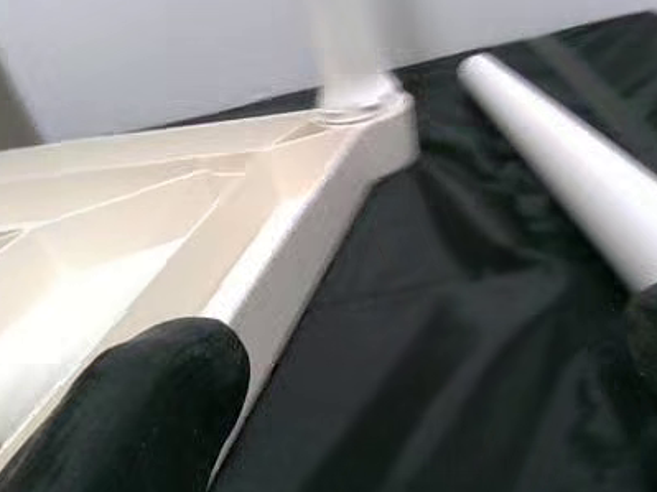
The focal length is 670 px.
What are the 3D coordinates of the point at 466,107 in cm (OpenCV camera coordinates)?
(9.9, -9.8, 46.9)

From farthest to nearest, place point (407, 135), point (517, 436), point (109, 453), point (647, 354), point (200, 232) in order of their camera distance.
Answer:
point (407, 135) → point (200, 232) → point (517, 436) → point (647, 354) → point (109, 453)

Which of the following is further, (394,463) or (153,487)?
(394,463)

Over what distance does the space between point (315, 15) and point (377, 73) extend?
0.049 m

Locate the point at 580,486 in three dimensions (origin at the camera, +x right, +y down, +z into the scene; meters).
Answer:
(0.071, 0.068, 0.179)

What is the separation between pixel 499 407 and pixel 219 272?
138 mm

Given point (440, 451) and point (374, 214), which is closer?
point (440, 451)

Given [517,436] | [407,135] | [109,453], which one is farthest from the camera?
[407,135]

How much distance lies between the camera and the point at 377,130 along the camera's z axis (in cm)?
38.1

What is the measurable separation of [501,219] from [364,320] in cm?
9.3

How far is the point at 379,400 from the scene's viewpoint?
0.228m

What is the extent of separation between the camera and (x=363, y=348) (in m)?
0.257

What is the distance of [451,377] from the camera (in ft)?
0.749

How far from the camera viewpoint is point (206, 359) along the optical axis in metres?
0.086

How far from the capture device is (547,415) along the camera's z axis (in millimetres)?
204

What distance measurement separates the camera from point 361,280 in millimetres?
305

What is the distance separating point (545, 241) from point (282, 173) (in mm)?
154

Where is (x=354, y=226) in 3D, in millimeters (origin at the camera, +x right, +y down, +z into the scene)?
(15, -10, 357)

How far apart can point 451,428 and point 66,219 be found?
25.0 centimetres

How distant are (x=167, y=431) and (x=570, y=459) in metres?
0.152

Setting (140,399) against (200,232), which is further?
(200,232)

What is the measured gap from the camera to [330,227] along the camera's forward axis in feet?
1.059

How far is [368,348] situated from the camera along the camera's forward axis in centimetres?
25.6
